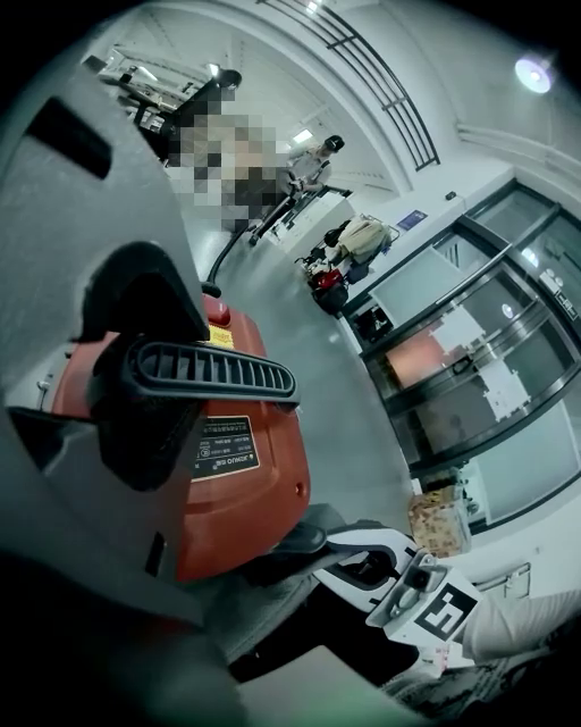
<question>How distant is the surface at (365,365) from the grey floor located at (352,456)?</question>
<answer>1.68 meters</answer>
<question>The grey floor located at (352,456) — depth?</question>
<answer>0.98 meters</answer>
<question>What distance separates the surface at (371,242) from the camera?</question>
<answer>1.91 meters</answer>
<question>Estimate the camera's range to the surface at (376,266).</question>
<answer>1.98 meters</answer>
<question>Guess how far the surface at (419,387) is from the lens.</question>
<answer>1.79 meters</answer>
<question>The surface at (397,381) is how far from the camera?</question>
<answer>2.00 meters</answer>
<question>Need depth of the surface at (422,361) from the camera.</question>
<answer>1.82 meters</answer>
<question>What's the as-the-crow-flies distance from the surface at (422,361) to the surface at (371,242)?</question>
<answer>1.71 meters</answer>
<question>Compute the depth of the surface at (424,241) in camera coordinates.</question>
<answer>1.88 meters</answer>
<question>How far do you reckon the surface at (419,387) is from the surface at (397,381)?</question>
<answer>0.29 meters</answer>
